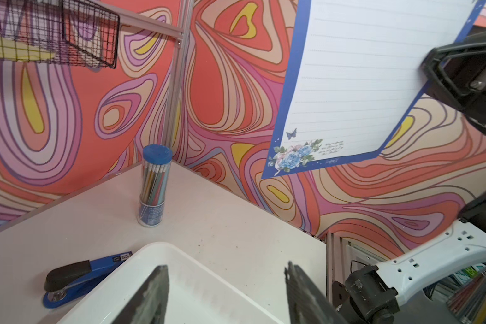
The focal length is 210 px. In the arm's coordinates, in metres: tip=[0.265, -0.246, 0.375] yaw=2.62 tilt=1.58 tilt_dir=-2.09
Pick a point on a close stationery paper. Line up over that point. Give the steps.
Close stationery paper: pixel (373, 19)
Where the gripper would land: below the image
Error right in the image ≈ 0.078 m
Error up in the image ≈ 0.122 m
Image right, in the arm's axes = (cos(yaw), sin(yaw)) = (cos(2.62), sin(2.62)) = (-0.867, 0.498)
Image up, in the arm's axes = (-sin(yaw), cos(yaw)) = (-0.498, -0.867)
Move = error right × image right + error up × image up = 0.078 × (-0.867, 0.498) + 0.122 × (-0.498, -0.867) = (-0.128, -0.067) m
New position = tip + move = (0.265, -0.246) + (-0.128, -0.067) = (0.137, -0.313) m
Length of the move = √((-0.128)² + (-0.067)²) = 0.144 m
Already lined up (within 0.02 m)? 0.144 ≥ 0.02, so no
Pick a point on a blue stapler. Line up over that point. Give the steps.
Blue stapler: pixel (72, 279)
Where the gripper would land: below the image
Error right in the image ≈ -0.191 m
Error up in the image ≈ 0.182 m
Image right, in the arm's axes = (cos(yaw), sin(yaw)) = (cos(2.62), sin(2.62)) = (-0.867, 0.498)
Image up, in the arm's axes = (-sin(yaw), cos(yaw)) = (-0.498, -0.867)
Move = error right × image right + error up × image up = -0.191 × (-0.867, 0.498) + 0.182 × (-0.498, -0.867) = (0.075, -0.253) m
New position = tip + move = (0.265, -0.246) + (0.075, -0.253) = (0.340, -0.499) m
Length of the move = √(0.075² + (-0.253)²) = 0.264 m
Already lined up (within 0.02 m)? 0.264 ≥ 0.02, so no
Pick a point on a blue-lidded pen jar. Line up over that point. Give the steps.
Blue-lidded pen jar: pixel (156, 153)
Where the gripper would land: below the image
Error right in the image ≈ -0.123 m
Error up in the image ≈ 0.391 m
Image right, in the arm's axes = (cos(yaw), sin(yaw)) = (cos(2.62), sin(2.62)) = (-0.867, 0.498)
Image up, in the arm's axes = (-sin(yaw), cos(yaw)) = (-0.498, -0.867)
Move = error right × image right + error up × image up = -0.123 × (-0.867, 0.498) + 0.391 × (-0.498, -0.867) = (-0.088, -0.400) m
New position = tip + move = (0.265, -0.246) + (-0.088, -0.400) = (0.177, -0.646) m
Length of the move = √((-0.088)² + (-0.400)²) = 0.410 m
Already lined up (within 0.02 m)? 0.410 ≥ 0.02, so no
